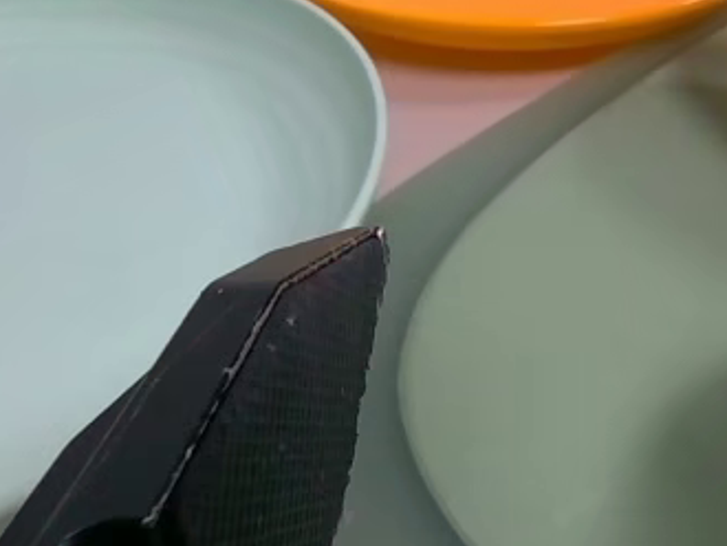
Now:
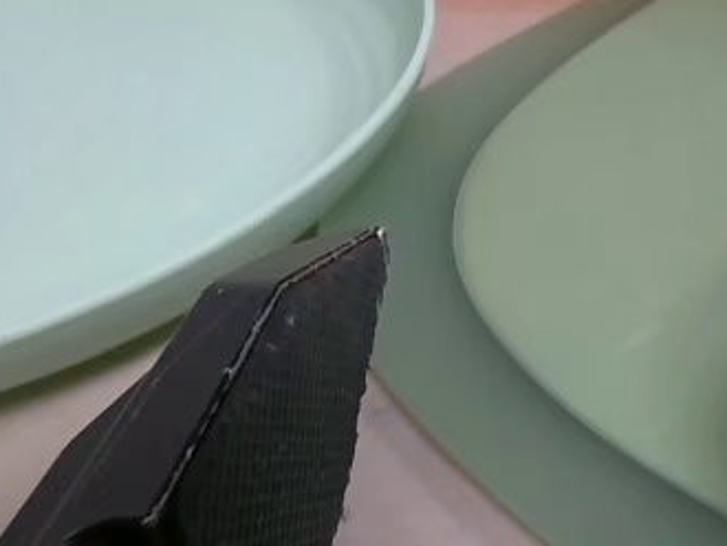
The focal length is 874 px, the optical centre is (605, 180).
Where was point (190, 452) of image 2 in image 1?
on the gripper
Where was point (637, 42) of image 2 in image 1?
[602, 142]
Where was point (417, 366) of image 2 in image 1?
[352, 539]
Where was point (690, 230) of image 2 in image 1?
[647, 367]
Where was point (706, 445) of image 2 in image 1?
out of view
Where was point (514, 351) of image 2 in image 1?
[455, 519]
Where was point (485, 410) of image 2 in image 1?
out of view
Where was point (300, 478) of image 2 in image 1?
on the gripper
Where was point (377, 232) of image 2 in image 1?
on the gripper
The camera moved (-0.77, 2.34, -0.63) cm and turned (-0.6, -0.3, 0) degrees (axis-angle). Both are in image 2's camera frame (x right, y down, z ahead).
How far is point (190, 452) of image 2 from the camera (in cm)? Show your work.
In image 1: it moves with the camera, so can't triangulate
Estimated depth ~ 6.1 cm
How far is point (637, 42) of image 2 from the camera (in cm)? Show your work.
In image 1: (602, 142)
Lens distortion: small
With the camera's turn undone = (602, 142) rotated by (0.6, 0.3, 0) degrees = (607, 133)
Parallax in y = 133 - 42 = 91 px
Pixels from centre = 133 - 180 = -47 px
Depth = (focal length * move down - pixels from centre * move ahead) / parallax = (874 * 2.34 - (-47) * (-0.63)) / 91 = (2045.16 - 29.61) / 91 = 2015.55 / 91 = 22.1 cm
